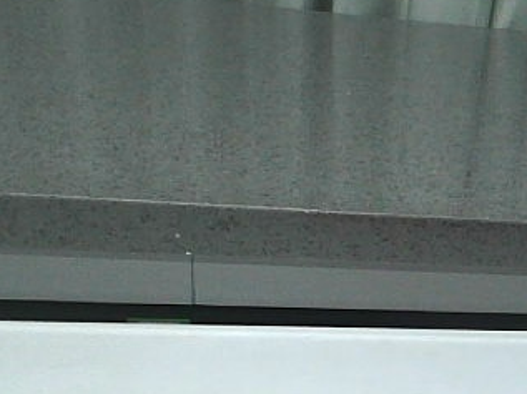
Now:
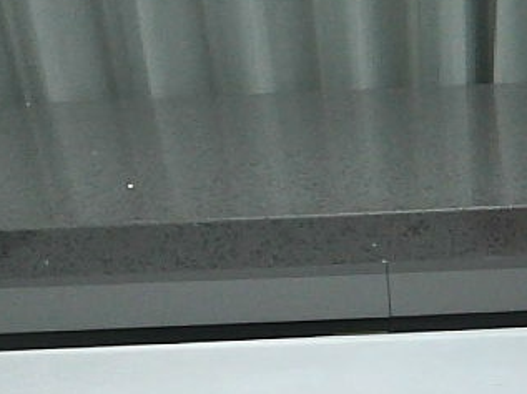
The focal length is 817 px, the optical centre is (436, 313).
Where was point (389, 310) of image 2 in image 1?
[192, 297]
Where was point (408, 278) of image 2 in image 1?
[214, 271]
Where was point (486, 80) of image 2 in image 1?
[325, 7]
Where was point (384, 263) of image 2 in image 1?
[189, 254]
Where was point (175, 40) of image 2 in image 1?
out of view
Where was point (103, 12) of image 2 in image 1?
out of view
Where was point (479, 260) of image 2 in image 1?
[292, 259]
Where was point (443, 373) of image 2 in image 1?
[243, 382]
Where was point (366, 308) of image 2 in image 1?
[166, 296]
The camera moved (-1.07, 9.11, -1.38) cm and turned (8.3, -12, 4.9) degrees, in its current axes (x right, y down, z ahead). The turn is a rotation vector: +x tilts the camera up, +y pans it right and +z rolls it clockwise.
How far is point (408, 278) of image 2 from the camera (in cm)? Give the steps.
In image 1: (214, 271)
Lens distortion: small
Corrected for the turn = (214, 271) rotated by (-8.3, 12, -4.9) degrees = (392, 401)
Disparity in y = 401 - 278 = 123 px
Pixels from centre = 401 - 313 = 88 px
Depth = (focal length · move down - pixels from centre · move ahead) / disparity = (817 · 9.11 - 88 · (-1.38)) / 123 = (7442.87 - (-121.44)) / 123 = 7564.31 / 123 = 61.5 cm
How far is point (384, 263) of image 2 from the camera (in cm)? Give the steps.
In image 1: (189, 254)
Lens distortion: small
Corrected for the turn = (189, 254) rotated by (-8.3, 12, -4.9) degrees = (368, 386)
Disparity in y = 386 - 263 = 123 px
Pixels from centre = 386 - 313 = 73 px
Depth = (focal length · move down - pixels from centre · move ahead) / disparity = (817 · 9.11 - 73 · (-1.38)) / 123 = (7442.87 - (-100.74)) / 123 = 7543.61 / 123 = 61.3 cm
